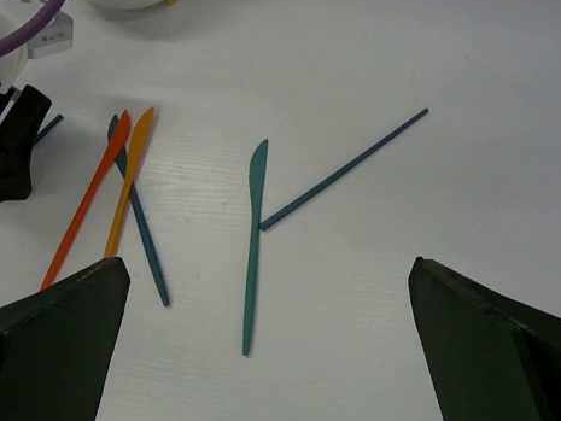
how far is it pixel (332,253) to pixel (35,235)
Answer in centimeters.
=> Approximately 26.5 cm.
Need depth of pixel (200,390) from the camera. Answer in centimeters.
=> Around 38.4 cm.
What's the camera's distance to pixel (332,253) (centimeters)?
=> Somewhere near 40.7 cm.
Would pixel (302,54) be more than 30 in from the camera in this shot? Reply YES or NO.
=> NO
